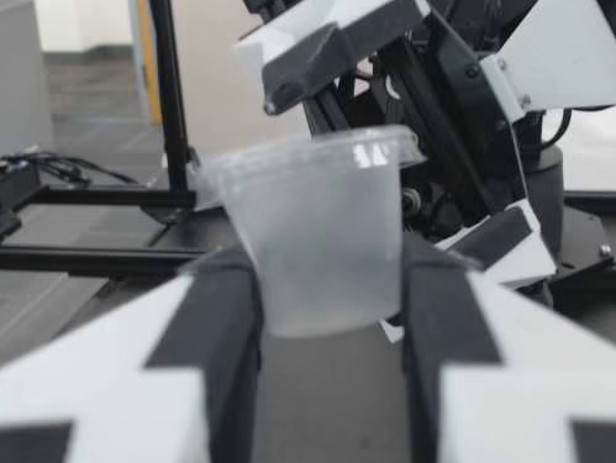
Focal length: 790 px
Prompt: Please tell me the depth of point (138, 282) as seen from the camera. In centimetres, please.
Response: 71.2

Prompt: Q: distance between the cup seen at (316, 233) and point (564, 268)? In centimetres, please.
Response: 52.5

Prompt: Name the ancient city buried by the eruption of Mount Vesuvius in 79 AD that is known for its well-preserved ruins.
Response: Pompeii

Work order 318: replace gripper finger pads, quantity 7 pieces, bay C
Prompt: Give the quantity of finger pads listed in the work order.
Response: 7 pieces

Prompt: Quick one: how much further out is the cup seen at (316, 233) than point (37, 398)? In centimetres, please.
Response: 4.3

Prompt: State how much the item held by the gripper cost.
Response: I can't tell its price from the photo.

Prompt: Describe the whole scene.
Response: A gripper with black and white fingers holds a translucent plastic container above a dark surface. Behind it is a black and white robotic arm, along with a black metal frame. Farther back, there is a grey floor and some loose dark cables.

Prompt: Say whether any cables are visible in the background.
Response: Yes, there are dark cables at the left.

